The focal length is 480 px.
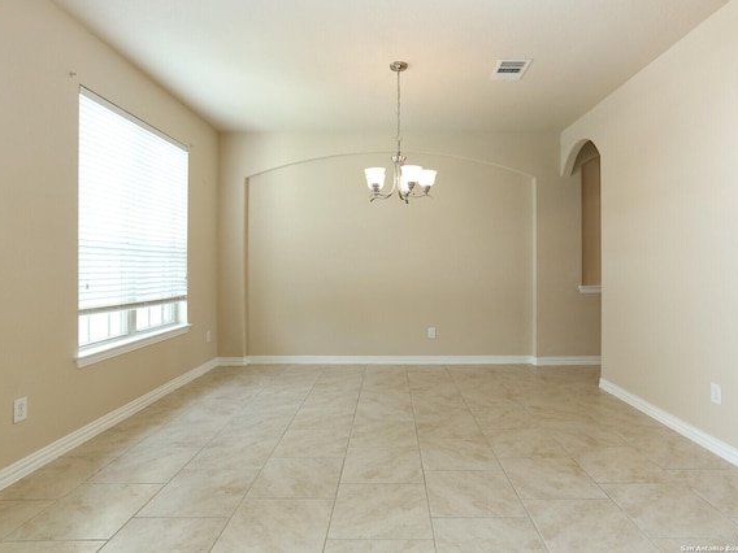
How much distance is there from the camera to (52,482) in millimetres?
2582

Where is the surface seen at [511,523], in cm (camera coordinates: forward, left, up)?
(212, -63, -110)

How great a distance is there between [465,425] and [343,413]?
3.14ft

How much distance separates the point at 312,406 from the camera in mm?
3986

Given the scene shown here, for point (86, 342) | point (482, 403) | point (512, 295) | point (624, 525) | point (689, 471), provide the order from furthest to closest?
point (512, 295), point (482, 403), point (86, 342), point (689, 471), point (624, 525)

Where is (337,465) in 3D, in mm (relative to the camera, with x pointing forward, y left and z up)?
(2787, 183, -1092)

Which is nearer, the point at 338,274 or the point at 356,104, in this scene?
the point at 356,104

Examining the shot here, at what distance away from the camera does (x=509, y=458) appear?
113 inches

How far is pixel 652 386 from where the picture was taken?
12.0 ft

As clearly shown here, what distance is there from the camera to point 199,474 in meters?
2.68

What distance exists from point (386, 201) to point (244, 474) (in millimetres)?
3754

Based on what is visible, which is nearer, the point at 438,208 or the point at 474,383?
the point at 474,383

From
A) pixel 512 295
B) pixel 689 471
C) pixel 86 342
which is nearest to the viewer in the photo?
pixel 689 471

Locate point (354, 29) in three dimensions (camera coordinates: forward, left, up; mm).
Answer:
(3120, 95, 1602)

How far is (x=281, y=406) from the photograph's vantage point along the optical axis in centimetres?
400

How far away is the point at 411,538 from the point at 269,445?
1.37 metres

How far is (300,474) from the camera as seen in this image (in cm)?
266

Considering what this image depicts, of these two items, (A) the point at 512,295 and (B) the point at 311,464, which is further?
(A) the point at 512,295

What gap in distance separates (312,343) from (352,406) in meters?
1.87

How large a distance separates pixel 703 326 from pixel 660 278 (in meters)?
0.58

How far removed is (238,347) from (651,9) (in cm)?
493

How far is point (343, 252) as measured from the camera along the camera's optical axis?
575 centimetres

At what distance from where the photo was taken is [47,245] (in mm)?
2833
